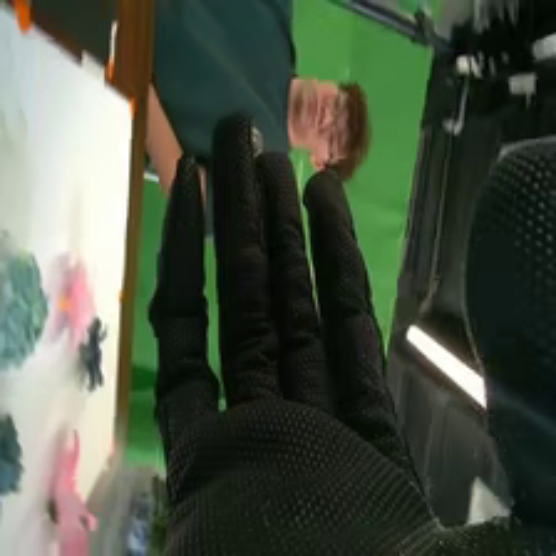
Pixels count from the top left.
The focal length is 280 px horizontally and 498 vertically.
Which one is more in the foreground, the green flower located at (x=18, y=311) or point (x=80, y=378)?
green flower located at (x=18, y=311)
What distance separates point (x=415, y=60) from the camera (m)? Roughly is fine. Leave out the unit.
1.43
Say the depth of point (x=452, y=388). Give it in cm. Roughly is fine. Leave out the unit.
221
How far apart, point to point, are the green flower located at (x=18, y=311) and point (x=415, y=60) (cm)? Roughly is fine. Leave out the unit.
164
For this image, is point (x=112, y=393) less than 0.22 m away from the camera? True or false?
False.
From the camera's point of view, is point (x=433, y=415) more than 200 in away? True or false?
False.
